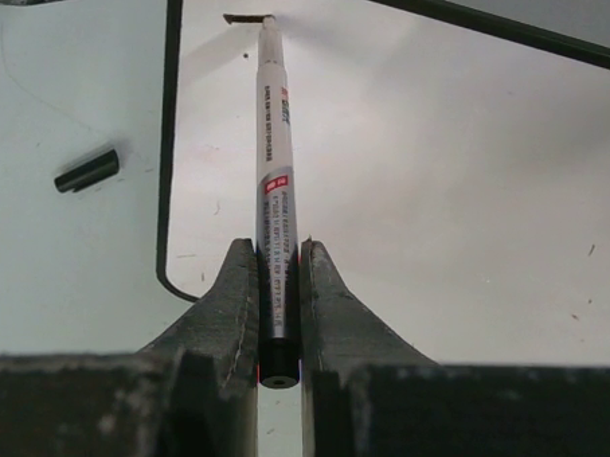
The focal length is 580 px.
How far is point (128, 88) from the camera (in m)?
0.372
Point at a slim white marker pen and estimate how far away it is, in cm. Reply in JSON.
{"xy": [276, 152], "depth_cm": 15.6}
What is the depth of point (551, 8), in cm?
37.4
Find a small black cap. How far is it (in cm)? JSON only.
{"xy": [86, 170], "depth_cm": 35.8}
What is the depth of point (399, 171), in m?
0.236
